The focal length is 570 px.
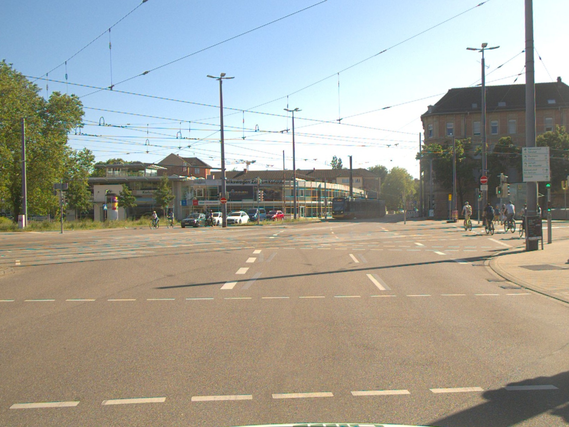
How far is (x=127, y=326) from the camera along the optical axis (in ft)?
26.3

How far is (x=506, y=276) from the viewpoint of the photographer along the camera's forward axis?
1415 cm

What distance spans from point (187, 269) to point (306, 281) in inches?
167

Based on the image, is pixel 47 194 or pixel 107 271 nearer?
pixel 107 271

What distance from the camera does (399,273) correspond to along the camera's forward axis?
14.6m

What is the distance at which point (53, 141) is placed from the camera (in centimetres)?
7042

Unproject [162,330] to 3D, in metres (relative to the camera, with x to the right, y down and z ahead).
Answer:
(-1.63, 1.48, 7.73)

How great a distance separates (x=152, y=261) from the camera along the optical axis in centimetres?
1808

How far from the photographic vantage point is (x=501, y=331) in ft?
24.7

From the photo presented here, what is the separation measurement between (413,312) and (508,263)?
9.21 m

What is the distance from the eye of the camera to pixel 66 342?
7.07 meters

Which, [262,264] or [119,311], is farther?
[262,264]

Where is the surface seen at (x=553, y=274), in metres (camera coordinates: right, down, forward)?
(6.63, 1.42, 13.91)

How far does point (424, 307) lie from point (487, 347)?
302 centimetres

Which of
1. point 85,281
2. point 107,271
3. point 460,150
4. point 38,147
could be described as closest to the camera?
point 85,281

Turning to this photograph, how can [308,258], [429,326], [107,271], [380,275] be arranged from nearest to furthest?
[429,326] → [380,275] → [107,271] → [308,258]

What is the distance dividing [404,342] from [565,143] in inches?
3092

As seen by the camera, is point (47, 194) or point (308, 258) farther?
point (47, 194)

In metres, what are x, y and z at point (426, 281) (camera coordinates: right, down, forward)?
(3.25, 1.49, 13.05)

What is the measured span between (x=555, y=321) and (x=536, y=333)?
1010 mm

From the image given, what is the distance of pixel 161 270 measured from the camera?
1564 cm

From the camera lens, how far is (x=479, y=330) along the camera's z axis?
25.0 feet

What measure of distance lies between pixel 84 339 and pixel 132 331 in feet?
2.26
